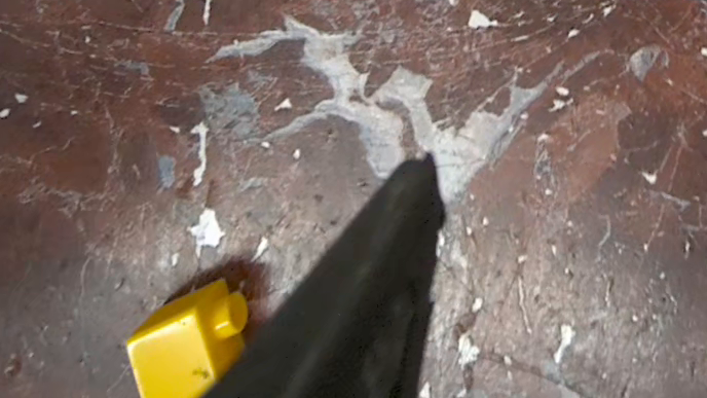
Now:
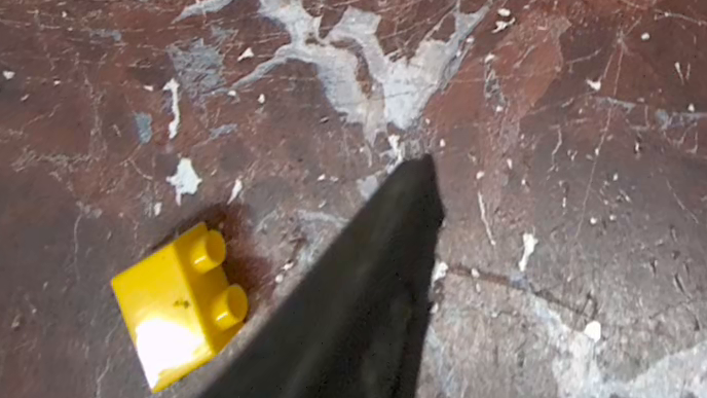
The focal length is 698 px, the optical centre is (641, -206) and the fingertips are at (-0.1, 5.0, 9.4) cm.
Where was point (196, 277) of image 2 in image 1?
[215, 343]
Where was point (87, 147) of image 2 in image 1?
[103, 185]
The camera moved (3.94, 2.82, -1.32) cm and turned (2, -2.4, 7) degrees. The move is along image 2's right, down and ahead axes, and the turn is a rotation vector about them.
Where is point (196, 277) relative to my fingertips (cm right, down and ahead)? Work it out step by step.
Same point in image 1: (215, 343)
Lens distortion: small
With the camera's turn undone = (215, 343) rotated by (-2, 2.4, -7) degrees = (313, 417)
Disparity in y = 417 - 277 = 140 px
Pixels from centre = 417 - (-206) = 623 px
Depth = (focal length * move down - pixels from centre * move ahead) / disparity = (698 * 2.82 - 623 * (-1.32)) / 140 = (1968.36 - (-822.36)) / 140 = 2790.72 / 140 = 19.9 cm
Right of the camera ~ -12.7 cm
Down from the camera ~ 12.9 cm
Offset = (right, down, depth) - fingertips = (-12.7, 12.9, 19.9) - (-0.1, 5.0, 9.4) = (-12.6, 7.9, 10.5) cm
If I closed now, would that point be between the fingertips? no
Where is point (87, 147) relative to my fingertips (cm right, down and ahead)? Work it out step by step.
Same point in image 1: (103, 185)
Lens distortion: small
With the camera's turn undone = (103, 185) rotated by (-2, 2.4, -7) degrees = (189, 266)
Disparity in y = 266 - 147 = 119 px
Pixels from centre = 266 - (-206) = 472 px
Depth = (focal length * move down - pixels from centre * move ahead) / disparity = (698 * 2.82 - 472 * (-1.32)) / 119 = (1968.36 - (-623.04)) / 119 = 2591.4 / 119 = 21.8 cm
Right of the camera ~ -17.3 cm
Down from the camera ~ 10.3 cm
Offset = (right, down, depth) - fingertips = (-17.3, 10.3, 21.8) - (-0.1, 5.0, 9.4) = (-17.2, 5.3, 12.4) cm
If I closed now, would that point be between the fingertips? no
